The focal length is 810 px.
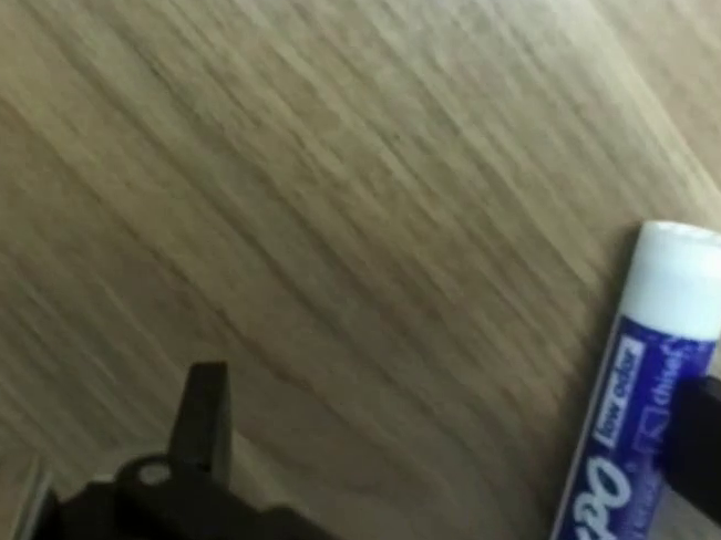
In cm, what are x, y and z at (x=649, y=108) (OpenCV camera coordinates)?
(5.3, -3.0, 15.6)

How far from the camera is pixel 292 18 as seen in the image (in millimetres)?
153

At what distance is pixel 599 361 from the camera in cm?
17.0

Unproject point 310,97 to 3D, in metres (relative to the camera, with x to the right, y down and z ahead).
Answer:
(-0.010, -0.033, 0.156)

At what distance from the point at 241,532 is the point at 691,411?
99 mm

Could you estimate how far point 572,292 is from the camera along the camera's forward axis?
16.6 cm

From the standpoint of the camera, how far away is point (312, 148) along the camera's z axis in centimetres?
15.9

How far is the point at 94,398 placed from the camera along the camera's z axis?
0.17 metres

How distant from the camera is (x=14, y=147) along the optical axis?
16.0 cm

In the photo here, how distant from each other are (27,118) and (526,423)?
120mm

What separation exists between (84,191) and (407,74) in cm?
6.8

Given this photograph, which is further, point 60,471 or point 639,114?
point 60,471

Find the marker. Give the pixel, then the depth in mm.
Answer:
(638,413), 158 mm

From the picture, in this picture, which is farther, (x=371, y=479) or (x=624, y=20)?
(x=371, y=479)

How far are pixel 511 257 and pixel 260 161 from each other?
53 mm

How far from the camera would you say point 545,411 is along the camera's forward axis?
0.569 ft

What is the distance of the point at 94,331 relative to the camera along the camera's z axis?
0.17 m
